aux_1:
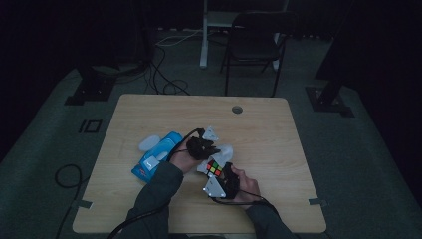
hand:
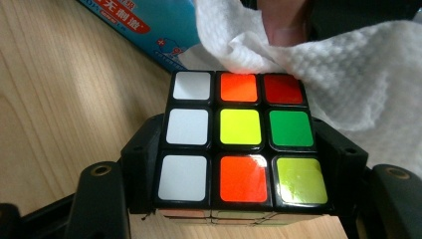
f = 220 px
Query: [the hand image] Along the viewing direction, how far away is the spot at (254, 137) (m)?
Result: approx. 0.084 meters
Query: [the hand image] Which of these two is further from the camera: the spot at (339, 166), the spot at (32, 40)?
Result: the spot at (32, 40)
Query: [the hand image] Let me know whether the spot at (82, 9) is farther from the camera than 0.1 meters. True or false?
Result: true
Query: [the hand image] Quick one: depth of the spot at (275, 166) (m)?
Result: approx. 0.078 meters
